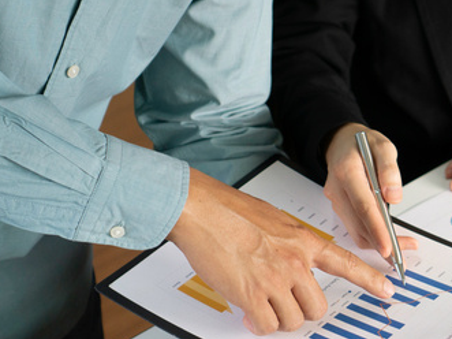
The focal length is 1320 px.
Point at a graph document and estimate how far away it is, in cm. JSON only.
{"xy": [355, 319], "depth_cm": 104.2}
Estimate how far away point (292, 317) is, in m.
1.015
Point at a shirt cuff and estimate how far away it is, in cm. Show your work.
Location: (134, 198)
Edges: (97, 242), (168, 156)
Apparent size = √((168 − 97)² + (242 − 156)²) = 112 px
Real size ≈ 8.4 cm
Depth = focal length × real size / apparent size = 1320 × 8.4 / 112 = 99.0 cm
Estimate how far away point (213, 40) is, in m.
1.153
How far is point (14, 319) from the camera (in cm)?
120.8
